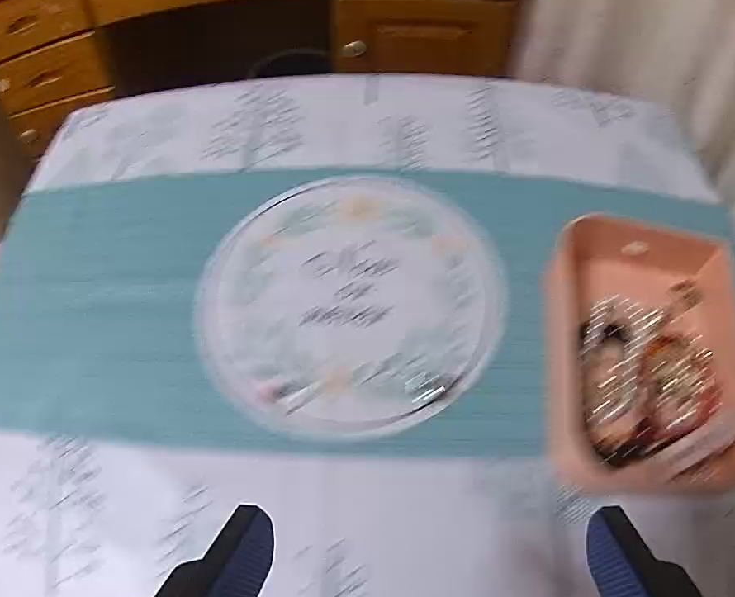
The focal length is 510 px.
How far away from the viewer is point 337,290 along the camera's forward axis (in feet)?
1.132

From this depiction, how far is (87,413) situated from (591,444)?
0.333 m

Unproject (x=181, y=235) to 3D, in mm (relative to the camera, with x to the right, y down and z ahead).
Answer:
(-147, -53, 380)

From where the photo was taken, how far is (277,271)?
1.167ft

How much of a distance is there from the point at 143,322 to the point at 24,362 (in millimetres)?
112

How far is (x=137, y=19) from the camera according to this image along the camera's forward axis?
35.03 inches

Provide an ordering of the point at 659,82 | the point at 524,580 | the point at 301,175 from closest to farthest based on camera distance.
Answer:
the point at 524,580 < the point at 301,175 < the point at 659,82

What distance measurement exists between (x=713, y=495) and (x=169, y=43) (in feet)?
3.950

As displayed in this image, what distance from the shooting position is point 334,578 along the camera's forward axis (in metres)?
0.247

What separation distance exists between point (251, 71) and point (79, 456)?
0.993 meters

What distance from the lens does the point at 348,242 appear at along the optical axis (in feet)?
1.202

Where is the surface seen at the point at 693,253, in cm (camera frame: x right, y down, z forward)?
(23.9, -4.2, 32.0)

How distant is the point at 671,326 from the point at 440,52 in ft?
2.790

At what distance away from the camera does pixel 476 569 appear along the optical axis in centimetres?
24.6

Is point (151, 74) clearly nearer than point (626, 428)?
No

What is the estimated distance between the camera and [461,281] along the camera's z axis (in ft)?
1.135

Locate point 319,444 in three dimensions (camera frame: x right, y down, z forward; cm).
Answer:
(-3.0, 8.5, 28.9)

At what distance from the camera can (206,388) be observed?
31.1cm

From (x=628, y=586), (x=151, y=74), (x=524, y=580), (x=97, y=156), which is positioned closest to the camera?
(x=628, y=586)

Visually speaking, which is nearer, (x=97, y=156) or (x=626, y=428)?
(x=626, y=428)

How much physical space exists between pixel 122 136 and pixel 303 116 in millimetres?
190

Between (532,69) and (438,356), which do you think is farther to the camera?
(532,69)

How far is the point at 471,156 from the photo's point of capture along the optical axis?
415 mm
